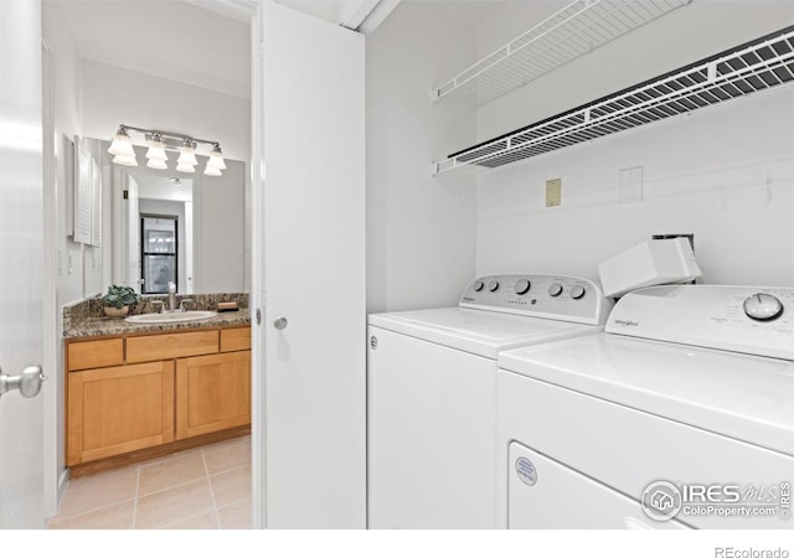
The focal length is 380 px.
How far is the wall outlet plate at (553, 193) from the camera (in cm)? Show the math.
Opposite edges: (553, 179), (553, 207)
Physical size ≈ 12.1 cm
Size in the image = 207 - 179 = 28 px
Depth = focal length * physical size / size in the image = 380 * 12.1 / 28 = 164.2 cm
